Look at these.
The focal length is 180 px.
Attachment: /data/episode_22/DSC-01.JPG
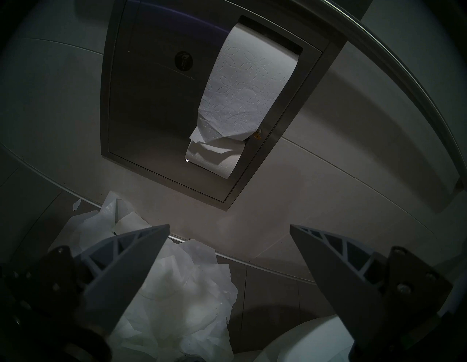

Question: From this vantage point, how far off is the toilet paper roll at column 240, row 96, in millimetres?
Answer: Roughly 300 millimeters from the viewpoint.

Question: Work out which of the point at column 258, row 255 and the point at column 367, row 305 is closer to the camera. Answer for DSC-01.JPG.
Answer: The point at column 367, row 305, by the look of it.

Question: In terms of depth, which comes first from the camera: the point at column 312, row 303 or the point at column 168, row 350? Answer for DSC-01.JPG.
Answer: The point at column 168, row 350.

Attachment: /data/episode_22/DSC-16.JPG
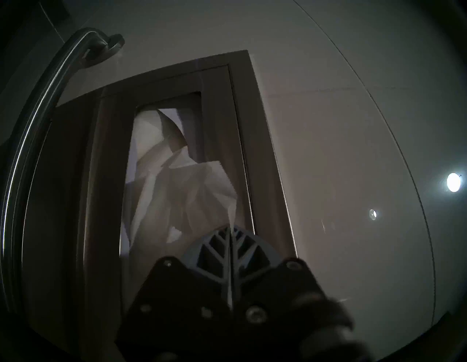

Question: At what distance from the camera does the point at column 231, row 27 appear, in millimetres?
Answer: Its depth is about 239 millimeters.

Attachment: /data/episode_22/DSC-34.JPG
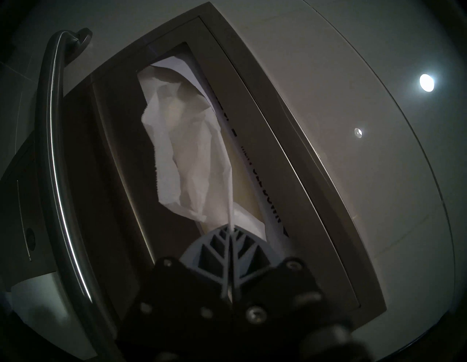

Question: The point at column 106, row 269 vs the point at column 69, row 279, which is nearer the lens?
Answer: The point at column 69, row 279, it seems.

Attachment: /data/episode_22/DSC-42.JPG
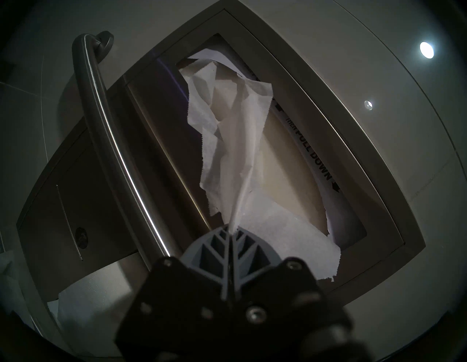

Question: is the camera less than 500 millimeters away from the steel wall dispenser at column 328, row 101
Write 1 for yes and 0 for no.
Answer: 1

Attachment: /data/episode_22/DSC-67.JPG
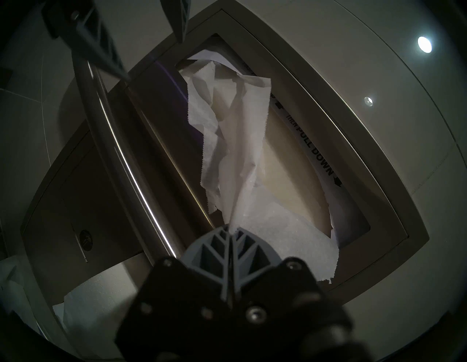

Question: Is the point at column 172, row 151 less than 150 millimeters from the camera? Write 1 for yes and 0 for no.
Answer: 0

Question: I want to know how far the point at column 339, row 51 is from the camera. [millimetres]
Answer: That's 191 millimeters.

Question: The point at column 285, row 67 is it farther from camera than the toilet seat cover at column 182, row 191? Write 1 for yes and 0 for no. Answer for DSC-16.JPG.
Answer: 1

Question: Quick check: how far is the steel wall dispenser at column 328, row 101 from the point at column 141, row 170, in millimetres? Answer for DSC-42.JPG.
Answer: They're about 254 millimeters apart.

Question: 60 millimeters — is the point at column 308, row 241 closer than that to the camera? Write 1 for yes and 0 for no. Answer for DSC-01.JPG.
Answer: 0

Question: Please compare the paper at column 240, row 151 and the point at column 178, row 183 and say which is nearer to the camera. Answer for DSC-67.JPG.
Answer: Should be the paper at column 240, row 151.

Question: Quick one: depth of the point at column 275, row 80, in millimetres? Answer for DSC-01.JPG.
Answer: I'd say 280 millimeters.

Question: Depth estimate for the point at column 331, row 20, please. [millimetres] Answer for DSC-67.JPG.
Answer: About 194 millimeters from the camera.

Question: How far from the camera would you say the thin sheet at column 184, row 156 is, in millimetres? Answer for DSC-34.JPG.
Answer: Close to 169 millimeters.

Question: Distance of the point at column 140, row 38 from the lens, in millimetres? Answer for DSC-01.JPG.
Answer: It's 300 millimeters away.

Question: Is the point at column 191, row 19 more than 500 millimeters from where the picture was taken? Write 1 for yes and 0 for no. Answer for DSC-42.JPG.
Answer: 0

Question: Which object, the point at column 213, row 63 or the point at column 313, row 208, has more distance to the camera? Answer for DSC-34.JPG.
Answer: The more distant is the point at column 213, row 63.

